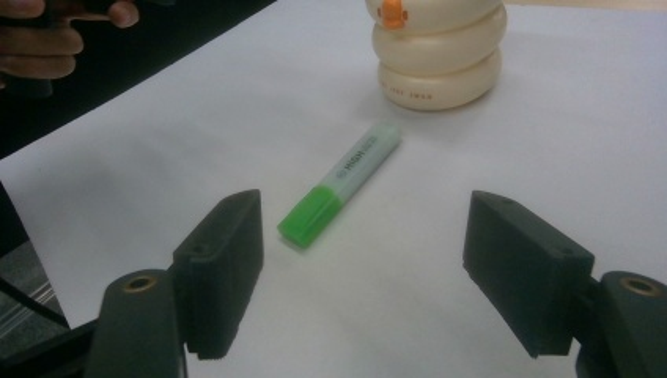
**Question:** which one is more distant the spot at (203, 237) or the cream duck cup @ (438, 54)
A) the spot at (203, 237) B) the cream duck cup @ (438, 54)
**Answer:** B

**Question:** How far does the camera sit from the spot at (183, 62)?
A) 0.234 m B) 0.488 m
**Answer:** B

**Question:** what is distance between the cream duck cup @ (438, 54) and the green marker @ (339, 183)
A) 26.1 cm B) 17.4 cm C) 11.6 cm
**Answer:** C

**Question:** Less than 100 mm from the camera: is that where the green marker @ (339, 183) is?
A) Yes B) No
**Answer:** B

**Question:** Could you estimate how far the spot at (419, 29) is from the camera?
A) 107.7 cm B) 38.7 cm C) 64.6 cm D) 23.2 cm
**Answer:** D

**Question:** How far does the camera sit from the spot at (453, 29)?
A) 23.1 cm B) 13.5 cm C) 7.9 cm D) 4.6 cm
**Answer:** A

